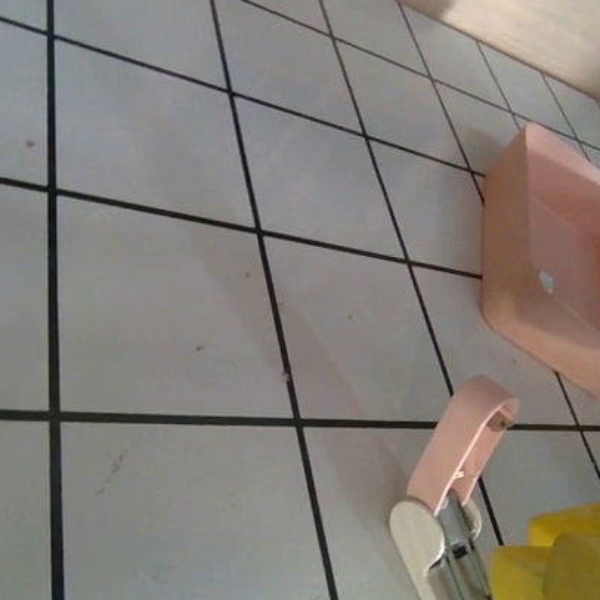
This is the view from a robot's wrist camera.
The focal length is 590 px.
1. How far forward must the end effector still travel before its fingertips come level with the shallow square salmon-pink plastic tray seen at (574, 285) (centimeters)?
About 32.7 cm, forward only.
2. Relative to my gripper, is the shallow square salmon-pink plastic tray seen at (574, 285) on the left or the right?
Right, that's it.
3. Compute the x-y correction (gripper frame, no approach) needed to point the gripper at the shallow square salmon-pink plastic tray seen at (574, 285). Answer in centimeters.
You'd move 23.1 cm to the right and 7.3 cm down.
